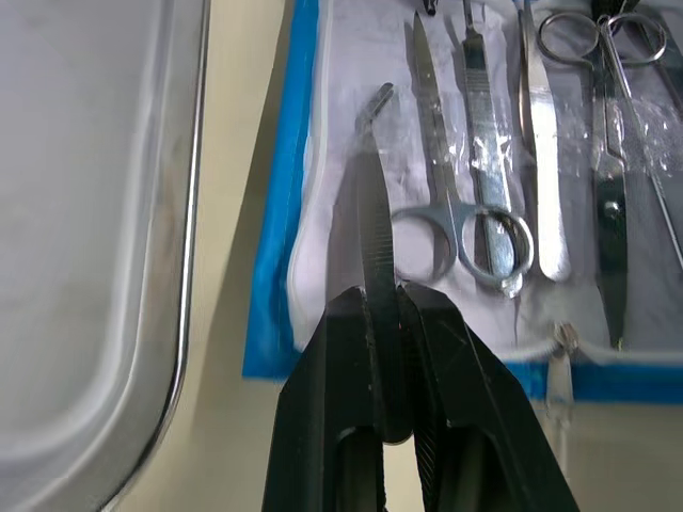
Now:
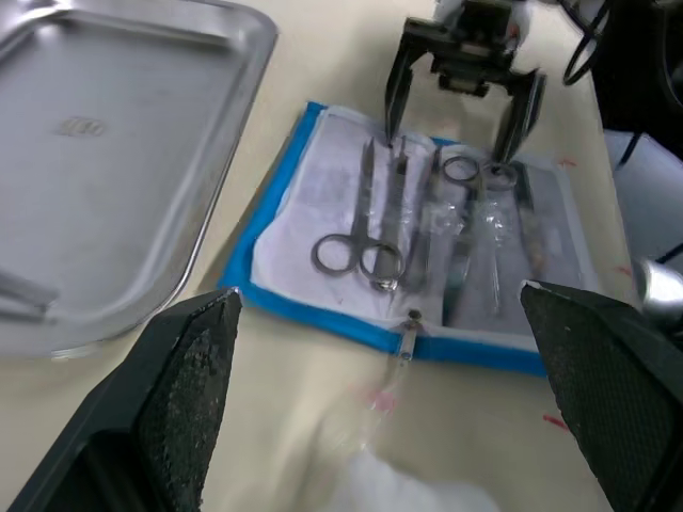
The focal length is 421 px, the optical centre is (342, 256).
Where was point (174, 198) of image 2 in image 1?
[132, 198]
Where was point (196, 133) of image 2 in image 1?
[135, 67]
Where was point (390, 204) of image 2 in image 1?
[474, 130]
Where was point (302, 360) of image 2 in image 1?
hidden
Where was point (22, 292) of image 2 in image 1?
out of view
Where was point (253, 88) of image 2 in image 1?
out of view
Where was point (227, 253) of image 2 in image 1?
[241, 278]
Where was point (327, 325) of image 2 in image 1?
hidden
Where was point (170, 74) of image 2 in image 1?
out of view
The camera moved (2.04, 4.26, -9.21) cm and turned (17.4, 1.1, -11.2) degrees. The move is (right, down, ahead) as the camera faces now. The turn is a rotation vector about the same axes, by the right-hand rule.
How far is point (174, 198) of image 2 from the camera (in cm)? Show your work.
Same point in image 1: (132, 198)
Lens distortion: small
Without the rotation = (132, 198) rotated by (-17.4, -1.1, 11.2) degrees = (127, 285)
Parallax in y = 285 - 198 = 87 px
Pixels from centre = 285 - 256 = 29 px
Depth = (focal length * move down - pixels from centre * move ahead) / parallax = (421 * 4.26 - 29 * (-9.21)) / 87 = (1793.46 - (-267.09)) / 87 = 2060.55 / 87 = 23.7 cm
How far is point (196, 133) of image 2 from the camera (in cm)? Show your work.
Same point in image 1: (135, 67)
Lens distortion: small
Without the rotation = (135, 67) rotated by (-17.4, -1.1, 11.2) degrees = (170, 171)
Parallax in y = 171 - 133 = 38 px
Pixels from centre = 171 - 256 = -85 px
Depth = (focal length * move down - pixels from centre * move ahead) / parallax = (421 * 4.26 - (-85) * (-9.21)) / 38 = (1793.46 - 782.85) / 38 = 1010.61 / 38 = 26.6 cm
